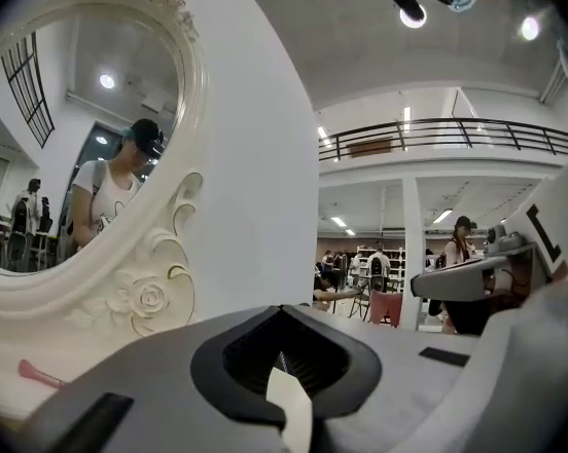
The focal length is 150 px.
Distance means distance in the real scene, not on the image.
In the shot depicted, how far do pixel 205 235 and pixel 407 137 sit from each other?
368.7 cm

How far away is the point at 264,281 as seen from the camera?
19.71 inches

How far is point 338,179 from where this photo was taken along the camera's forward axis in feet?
9.133

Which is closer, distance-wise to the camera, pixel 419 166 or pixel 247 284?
pixel 247 284

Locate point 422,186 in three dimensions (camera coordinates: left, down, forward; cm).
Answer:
(-255.7, -73.7, 228.1)

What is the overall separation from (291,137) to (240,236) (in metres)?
0.565

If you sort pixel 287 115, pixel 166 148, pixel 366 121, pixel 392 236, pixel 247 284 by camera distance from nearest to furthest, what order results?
1. pixel 166 148
2. pixel 247 284
3. pixel 287 115
4. pixel 366 121
5. pixel 392 236

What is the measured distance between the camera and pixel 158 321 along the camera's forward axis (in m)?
0.197

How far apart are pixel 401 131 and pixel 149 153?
12.188ft

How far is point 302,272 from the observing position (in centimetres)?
74.0

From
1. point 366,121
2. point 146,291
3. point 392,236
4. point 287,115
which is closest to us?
point 146,291

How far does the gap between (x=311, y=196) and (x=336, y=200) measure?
324.9cm

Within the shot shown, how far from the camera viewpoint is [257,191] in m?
0.483

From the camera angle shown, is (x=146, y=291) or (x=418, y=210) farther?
(x=418, y=210)

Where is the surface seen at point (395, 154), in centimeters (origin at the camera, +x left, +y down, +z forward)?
(-188.2, -120.8, 215.9)

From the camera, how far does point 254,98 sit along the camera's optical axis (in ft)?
1.493

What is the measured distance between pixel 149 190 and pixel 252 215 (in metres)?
0.296

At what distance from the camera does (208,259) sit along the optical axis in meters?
0.332

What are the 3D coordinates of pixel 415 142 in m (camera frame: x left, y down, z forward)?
(-2.529, -1.616, 2.254)

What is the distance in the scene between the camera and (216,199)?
35.7 cm

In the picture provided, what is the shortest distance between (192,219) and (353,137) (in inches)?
146.28

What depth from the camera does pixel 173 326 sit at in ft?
0.708

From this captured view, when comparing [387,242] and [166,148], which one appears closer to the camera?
[166,148]
